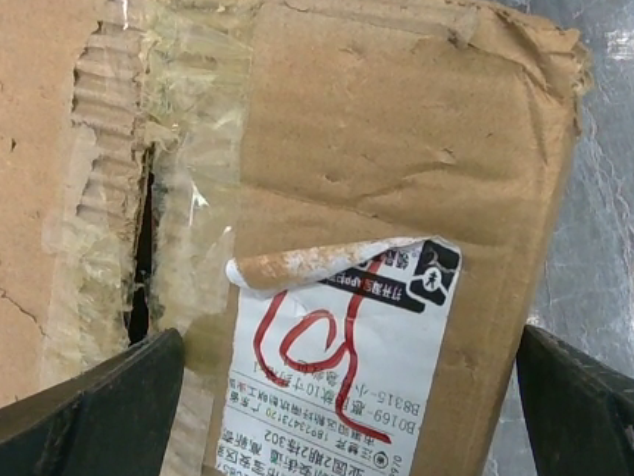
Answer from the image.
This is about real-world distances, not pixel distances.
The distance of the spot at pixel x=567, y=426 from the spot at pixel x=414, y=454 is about 3.4 cm.
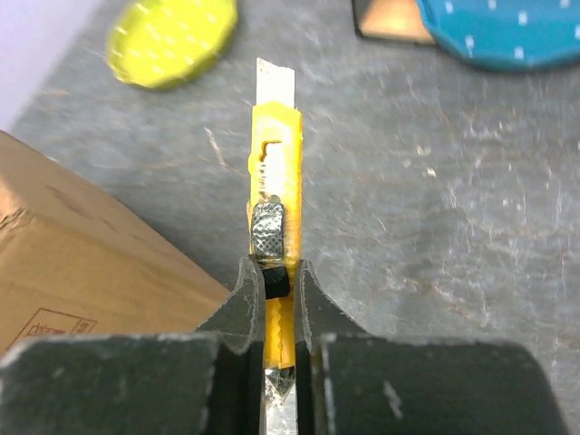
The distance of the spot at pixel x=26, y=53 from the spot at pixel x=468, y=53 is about 67.9 cm.
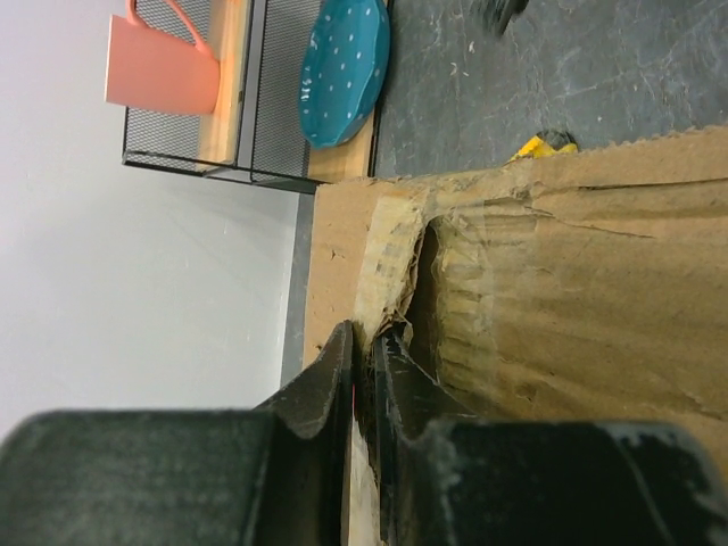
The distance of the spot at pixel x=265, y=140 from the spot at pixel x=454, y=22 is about 34.6 cm.
